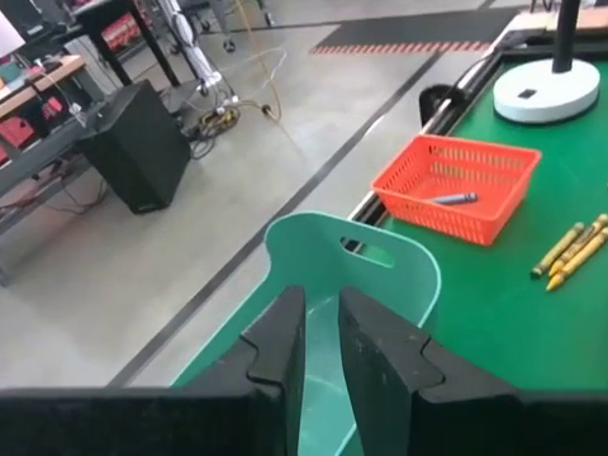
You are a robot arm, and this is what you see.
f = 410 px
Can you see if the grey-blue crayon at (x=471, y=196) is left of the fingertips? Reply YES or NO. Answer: NO
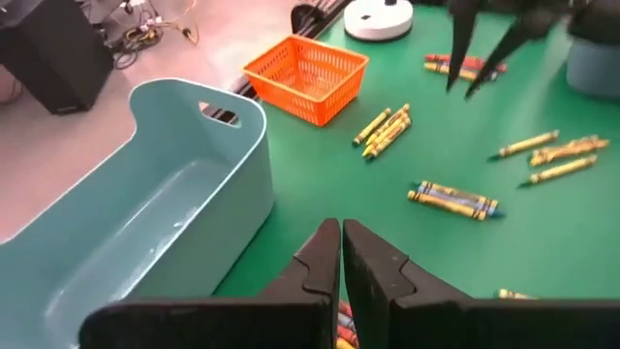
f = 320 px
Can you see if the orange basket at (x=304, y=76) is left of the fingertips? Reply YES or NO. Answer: YES
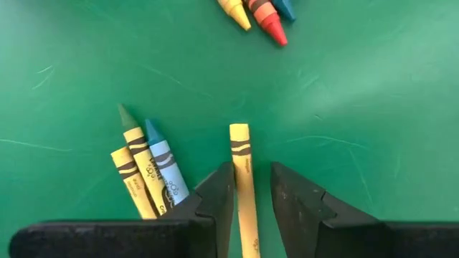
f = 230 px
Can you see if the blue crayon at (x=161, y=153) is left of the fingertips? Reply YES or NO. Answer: YES
